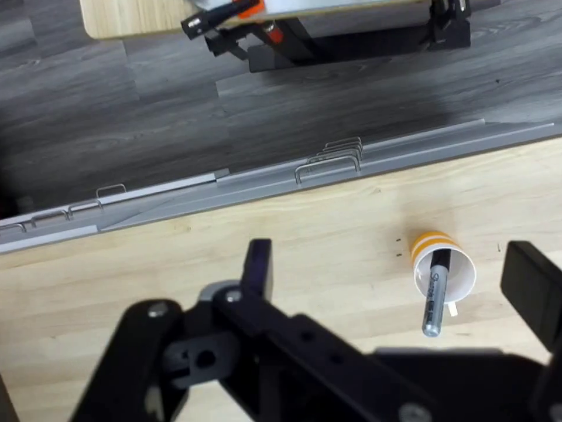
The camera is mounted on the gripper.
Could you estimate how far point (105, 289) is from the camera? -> 27.4 in
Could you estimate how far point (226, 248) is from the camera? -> 25.3 in
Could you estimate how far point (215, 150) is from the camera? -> 63.7 in
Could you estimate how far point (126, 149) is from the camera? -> 66.3 in
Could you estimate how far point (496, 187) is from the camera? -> 21.6 in
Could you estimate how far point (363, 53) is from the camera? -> 54.9 in
